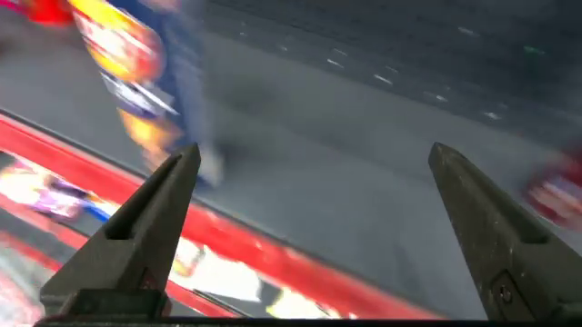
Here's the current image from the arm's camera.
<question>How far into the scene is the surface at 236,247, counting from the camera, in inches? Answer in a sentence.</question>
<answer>I'd say 10.8 in.</answer>
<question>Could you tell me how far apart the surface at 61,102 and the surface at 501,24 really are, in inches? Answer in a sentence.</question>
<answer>That's roughly 20.9 in.</answer>
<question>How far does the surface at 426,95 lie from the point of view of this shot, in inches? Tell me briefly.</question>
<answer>Somewhere near 17.3 in.</answer>
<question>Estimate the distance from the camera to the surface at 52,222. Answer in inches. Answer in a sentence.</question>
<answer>It's roughly 26.6 in from the lens.</answer>
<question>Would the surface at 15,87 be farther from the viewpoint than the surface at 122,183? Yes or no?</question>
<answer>Yes.</answer>
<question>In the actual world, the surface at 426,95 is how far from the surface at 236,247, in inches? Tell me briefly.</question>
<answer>About 13.6 in, straight-line.</answer>
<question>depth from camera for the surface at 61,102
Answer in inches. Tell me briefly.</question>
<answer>14.0 in.</answer>
